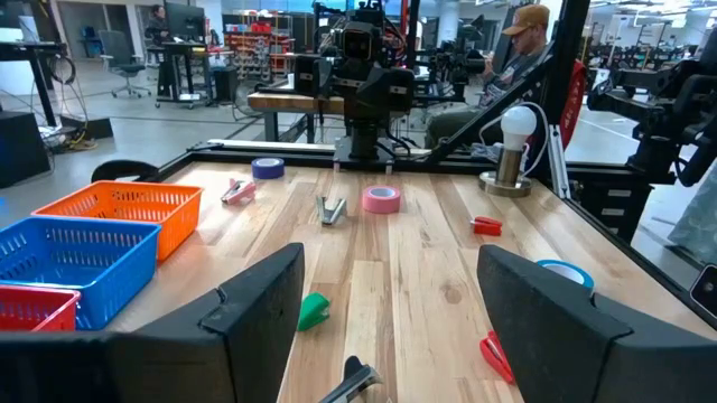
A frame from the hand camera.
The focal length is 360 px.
Looking through the camera, the spot at column 95, row 189 is about fifty centimetres away.
The spot at column 534, row 373 sits eight centimetres from the camera.
Of the spot at column 390, row 206 and the spot at column 244, row 122, the one sitting further away is the spot at column 244, row 122.
The distance from the camera to the spot at column 95, row 157 comes out to three hundred twenty-nine centimetres.
